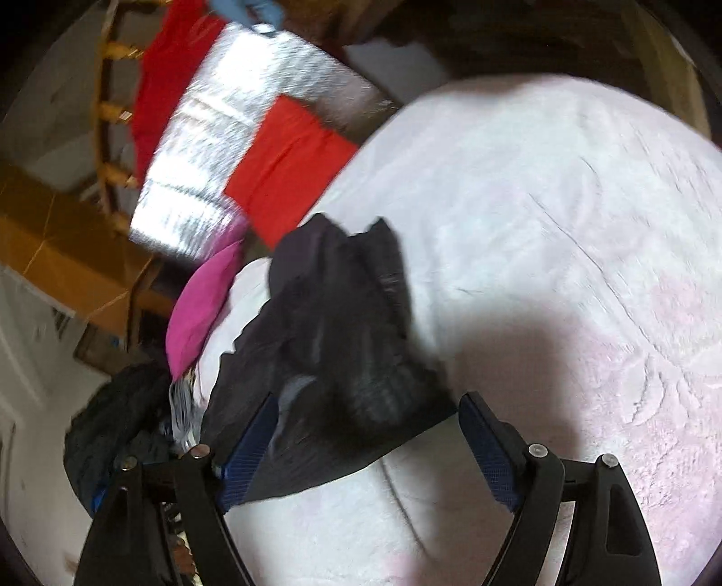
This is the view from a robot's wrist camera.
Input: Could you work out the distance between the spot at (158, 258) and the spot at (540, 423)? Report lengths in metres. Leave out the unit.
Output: 1.289
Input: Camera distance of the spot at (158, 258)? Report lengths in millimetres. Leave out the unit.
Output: 914
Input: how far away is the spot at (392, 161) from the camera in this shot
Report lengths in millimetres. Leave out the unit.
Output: 355
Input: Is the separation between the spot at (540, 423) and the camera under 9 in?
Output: yes
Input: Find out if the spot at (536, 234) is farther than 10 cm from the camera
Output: yes
